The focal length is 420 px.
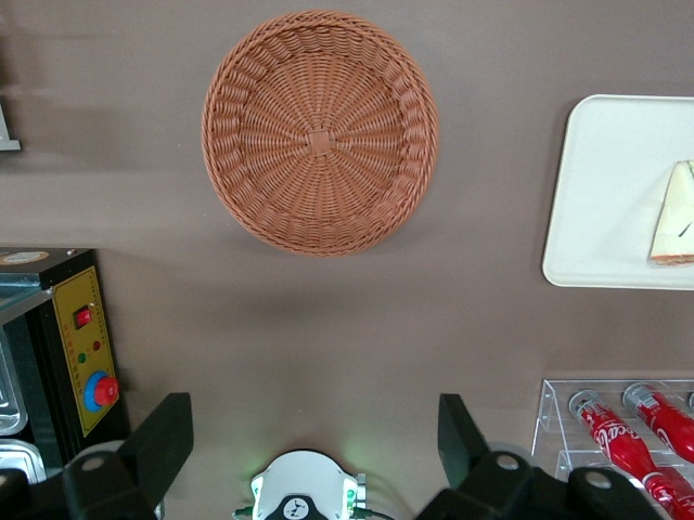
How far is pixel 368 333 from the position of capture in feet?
2.162

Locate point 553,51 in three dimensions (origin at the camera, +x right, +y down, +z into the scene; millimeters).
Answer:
(259, -273, 531)

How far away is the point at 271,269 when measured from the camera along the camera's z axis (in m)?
0.629

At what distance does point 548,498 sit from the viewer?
0.099 meters

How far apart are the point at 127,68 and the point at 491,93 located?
47.7 cm

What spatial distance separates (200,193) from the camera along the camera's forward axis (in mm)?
595

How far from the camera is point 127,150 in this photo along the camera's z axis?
0.578m

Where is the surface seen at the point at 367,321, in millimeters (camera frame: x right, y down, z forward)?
(27, 86, 653)

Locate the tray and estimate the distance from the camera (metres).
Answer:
(608,194), 0.584 metres

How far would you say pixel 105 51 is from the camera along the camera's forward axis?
539mm

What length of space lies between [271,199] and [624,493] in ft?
1.781

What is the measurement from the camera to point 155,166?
0.584 metres

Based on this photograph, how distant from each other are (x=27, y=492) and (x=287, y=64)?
21.00 inches

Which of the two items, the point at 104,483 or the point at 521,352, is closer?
the point at 104,483

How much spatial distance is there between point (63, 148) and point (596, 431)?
2.818 ft

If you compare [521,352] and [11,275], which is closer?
[11,275]

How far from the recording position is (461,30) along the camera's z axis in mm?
526

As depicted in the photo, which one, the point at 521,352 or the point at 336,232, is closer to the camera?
the point at 336,232
